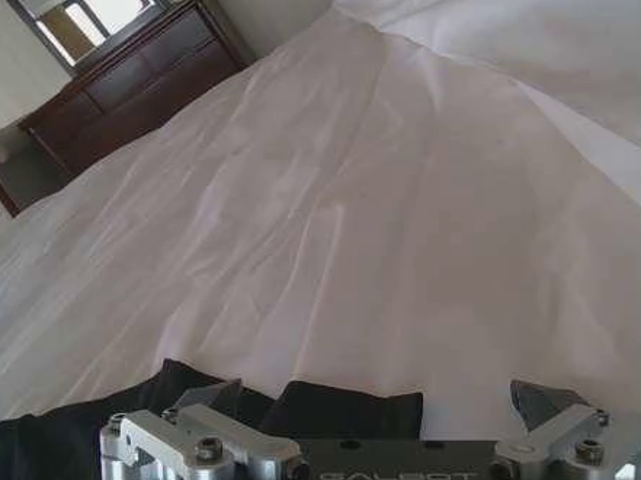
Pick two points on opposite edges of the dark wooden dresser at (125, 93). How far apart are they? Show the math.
Physical size ≈ 117.8 cm
Edge pixels: (45, 149), (229, 22)
Size in pixels = sqrt((229 - 45)^2 + (149 - 22)^2) = 224 px
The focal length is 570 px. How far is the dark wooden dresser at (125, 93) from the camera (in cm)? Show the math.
Depth = focal length * physical size / size in pixels = 570 * 117.8 / 224 = 299.8 cm
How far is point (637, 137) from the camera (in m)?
0.219
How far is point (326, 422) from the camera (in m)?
0.244
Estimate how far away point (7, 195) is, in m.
2.824
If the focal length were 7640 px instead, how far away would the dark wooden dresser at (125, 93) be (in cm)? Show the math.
Depth = focal length * physical size / size in pixels = 7640 * 117.8 / 224 = 4017.8 cm
